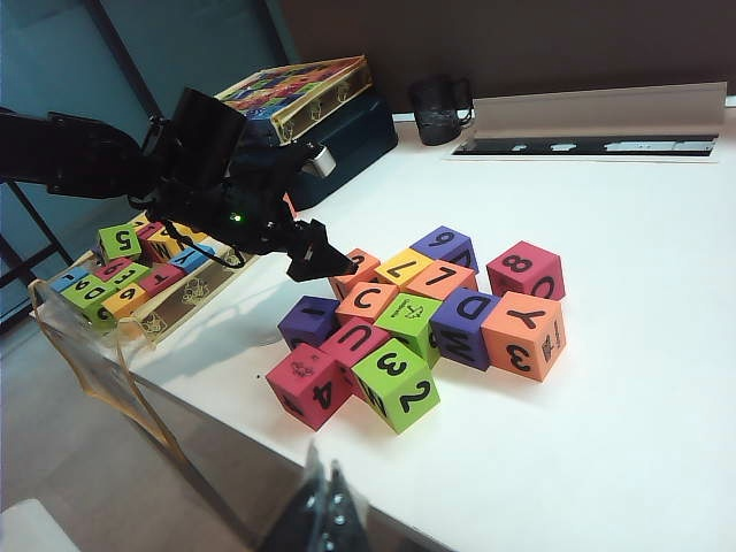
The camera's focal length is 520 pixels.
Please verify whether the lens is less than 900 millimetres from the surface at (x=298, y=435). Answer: yes
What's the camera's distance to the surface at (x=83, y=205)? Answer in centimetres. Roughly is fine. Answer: 283 centimetres
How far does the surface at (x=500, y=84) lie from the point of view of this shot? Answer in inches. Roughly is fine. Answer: 34 inches
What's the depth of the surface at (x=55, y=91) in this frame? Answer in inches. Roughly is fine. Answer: 104 inches
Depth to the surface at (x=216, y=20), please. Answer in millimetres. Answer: 3160 millimetres
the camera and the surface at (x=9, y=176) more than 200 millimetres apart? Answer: yes
